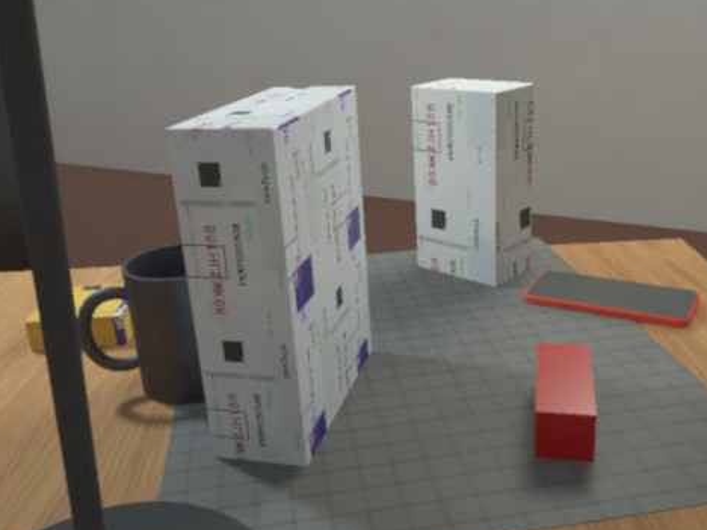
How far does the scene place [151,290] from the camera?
518 mm

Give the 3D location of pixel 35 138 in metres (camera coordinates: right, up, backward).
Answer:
(-0.097, 0.039, -0.234)

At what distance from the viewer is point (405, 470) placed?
45.6cm

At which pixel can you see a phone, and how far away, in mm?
(615, 298), 649 mm

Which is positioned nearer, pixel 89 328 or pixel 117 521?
pixel 117 521

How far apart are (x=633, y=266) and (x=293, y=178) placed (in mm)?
446

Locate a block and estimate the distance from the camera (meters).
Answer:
(565, 403), 0.451 meters

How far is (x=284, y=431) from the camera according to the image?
1.510 feet

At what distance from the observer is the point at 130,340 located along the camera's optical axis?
0.657 meters

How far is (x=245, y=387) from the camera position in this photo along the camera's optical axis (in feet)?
1.498

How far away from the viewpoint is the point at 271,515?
1.397 ft

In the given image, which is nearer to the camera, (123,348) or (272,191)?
(272,191)

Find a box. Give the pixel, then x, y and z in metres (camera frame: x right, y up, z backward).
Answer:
[473,177], at (0.111, 0.081, -0.690)

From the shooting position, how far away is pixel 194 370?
0.539 m

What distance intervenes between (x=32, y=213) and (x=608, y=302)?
1.682 ft

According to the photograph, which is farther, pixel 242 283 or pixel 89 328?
pixel 89 328

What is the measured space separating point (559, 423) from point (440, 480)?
0.079 m

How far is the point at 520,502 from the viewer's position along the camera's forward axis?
1.379 ft

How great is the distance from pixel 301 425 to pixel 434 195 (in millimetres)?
339

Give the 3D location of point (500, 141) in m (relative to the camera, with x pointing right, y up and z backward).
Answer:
(0.131, 0.110, -0.666)
